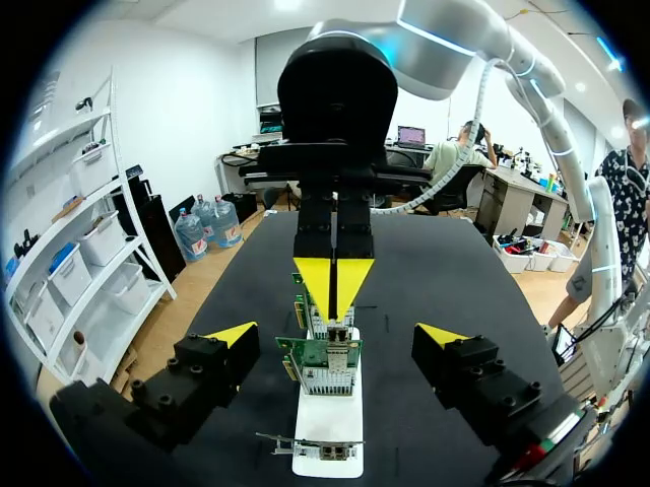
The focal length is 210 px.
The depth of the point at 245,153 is 2.29 meters.
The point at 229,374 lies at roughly 0.06 meters from the camera.
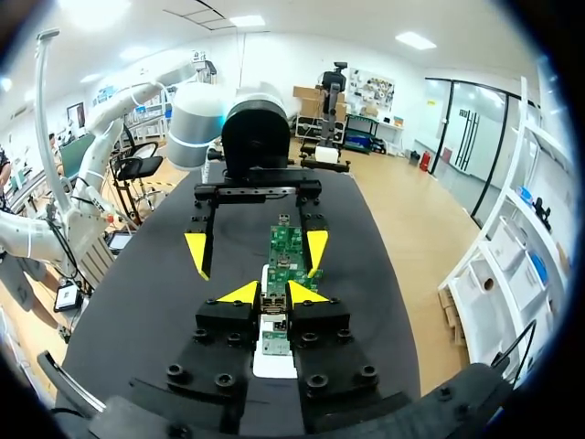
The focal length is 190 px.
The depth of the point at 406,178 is 2.78 meters.
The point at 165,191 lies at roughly 1.99 meters from the camera.
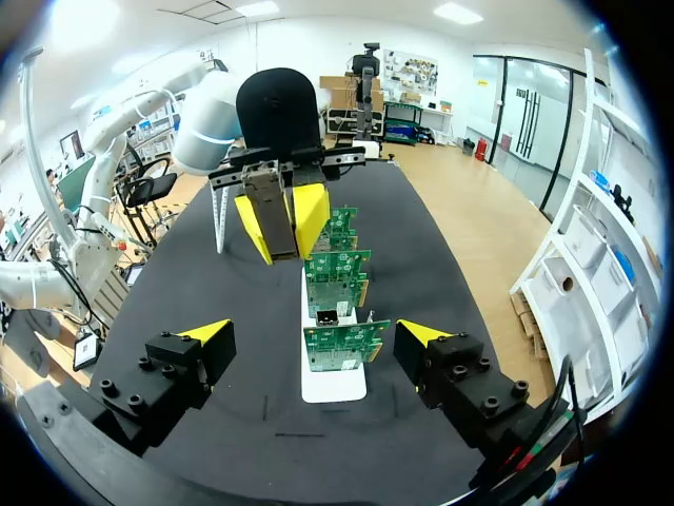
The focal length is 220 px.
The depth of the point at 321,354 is 0.19 meters.
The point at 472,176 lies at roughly 2.57 meters from the camera.
